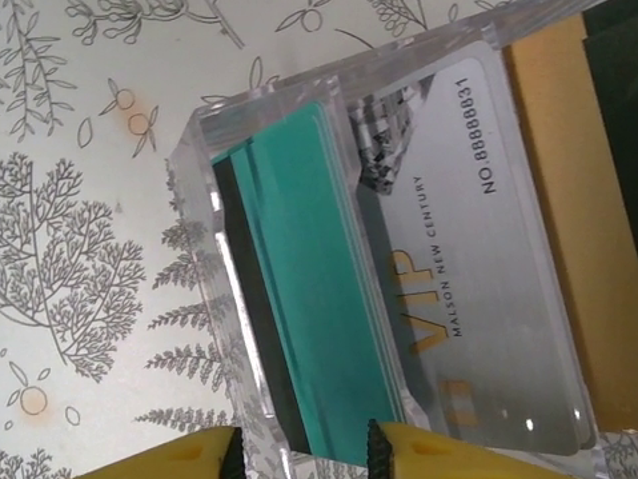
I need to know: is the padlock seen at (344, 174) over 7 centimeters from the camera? Not in view.
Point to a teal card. (317, 292)
